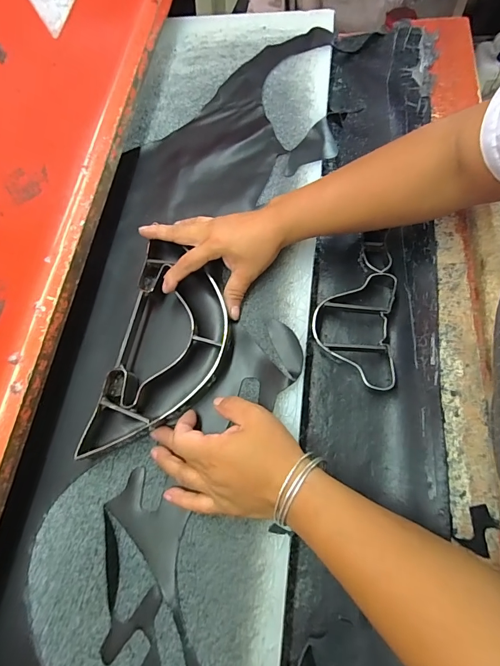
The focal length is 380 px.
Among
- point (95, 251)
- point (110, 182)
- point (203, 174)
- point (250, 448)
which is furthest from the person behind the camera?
point (95, 251)

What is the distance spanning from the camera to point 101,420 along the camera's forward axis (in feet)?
1.344

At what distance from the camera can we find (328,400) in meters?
0.430

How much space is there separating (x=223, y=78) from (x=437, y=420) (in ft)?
1.849

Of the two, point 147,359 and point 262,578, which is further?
point 147,359

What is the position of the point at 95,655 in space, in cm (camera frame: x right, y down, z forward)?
(-13.4, 27.6, 36.6)

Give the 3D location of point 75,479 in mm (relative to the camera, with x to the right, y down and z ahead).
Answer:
(-178, 145, 409)

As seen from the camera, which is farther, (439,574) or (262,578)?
(262,578)

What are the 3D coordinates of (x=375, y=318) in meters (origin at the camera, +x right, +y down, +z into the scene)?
(0.151, -0.021, 0.447)

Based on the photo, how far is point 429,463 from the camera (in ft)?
1.247

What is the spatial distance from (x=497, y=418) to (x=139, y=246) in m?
0.412

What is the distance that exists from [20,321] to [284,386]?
27.1 centimetres

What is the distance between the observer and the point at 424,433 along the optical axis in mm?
390

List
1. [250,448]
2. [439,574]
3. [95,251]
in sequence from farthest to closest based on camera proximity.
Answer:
1. [95,251]
2. [250,448]
3. [439,574]

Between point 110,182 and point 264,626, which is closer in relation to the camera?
point 264,626

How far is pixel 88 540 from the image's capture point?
394 mm

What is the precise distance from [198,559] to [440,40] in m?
0.765

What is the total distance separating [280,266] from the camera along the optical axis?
0.446 meters

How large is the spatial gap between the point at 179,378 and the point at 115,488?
12.2 cm

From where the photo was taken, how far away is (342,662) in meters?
0.363

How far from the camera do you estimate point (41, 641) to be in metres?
0.377

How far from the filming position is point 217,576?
0.368m

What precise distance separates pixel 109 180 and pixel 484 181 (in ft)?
1.360
